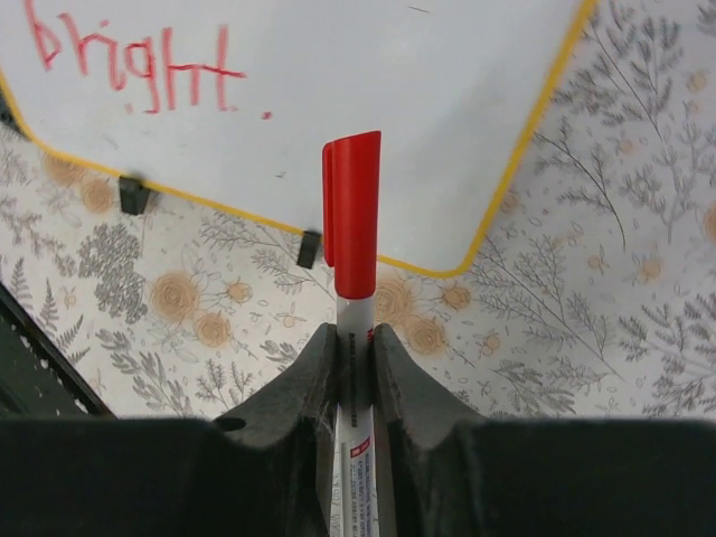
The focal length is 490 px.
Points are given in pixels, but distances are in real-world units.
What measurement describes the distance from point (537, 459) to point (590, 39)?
0.41 metres

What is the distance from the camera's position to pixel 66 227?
15.87 inches

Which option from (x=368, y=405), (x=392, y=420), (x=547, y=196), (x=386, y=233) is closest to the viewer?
(x=392, y=420)

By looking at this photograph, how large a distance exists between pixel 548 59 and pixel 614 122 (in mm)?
177

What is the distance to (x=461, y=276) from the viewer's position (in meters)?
0.38

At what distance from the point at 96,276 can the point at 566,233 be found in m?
0.38

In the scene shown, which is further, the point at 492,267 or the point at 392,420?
the point at 492,267

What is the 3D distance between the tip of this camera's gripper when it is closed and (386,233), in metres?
0.19

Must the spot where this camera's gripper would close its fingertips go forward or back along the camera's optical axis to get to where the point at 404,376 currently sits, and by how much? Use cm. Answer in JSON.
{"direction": "back", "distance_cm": 5.0}

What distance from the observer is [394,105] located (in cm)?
26.0

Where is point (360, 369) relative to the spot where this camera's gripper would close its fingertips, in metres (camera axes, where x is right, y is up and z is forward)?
(0.001, -0.007, -0.019)

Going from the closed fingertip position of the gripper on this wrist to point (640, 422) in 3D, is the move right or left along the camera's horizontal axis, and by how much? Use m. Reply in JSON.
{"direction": "right", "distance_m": 0.021}

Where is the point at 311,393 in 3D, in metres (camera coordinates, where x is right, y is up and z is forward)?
(-0.009, -0.023, 0.091)

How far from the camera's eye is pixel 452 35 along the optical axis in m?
0.23

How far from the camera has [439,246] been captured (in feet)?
1.07

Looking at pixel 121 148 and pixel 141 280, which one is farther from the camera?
pixel 141 280

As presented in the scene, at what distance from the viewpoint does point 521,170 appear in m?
0.37

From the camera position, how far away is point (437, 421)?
76 millimetres

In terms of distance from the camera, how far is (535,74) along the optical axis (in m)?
0.23

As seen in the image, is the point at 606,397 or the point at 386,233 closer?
the point at 386,233

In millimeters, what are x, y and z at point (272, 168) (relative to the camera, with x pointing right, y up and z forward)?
(-56, 65, 318)

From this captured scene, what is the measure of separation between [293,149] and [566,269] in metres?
0.22

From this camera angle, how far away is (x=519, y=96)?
23.6 centimetres

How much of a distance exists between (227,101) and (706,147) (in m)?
0.34

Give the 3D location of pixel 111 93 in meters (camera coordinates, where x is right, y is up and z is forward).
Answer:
(-0.160, 0.114, 0.313)

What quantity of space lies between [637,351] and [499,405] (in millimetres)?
111

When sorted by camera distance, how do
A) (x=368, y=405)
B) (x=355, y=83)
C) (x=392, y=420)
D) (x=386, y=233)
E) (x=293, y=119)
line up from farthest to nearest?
1. (x=386, y=233)
2. (x=293, y=119)
3. (x=355, y=83)
4. (x=368, y=405)
5. (x=392, y=420)
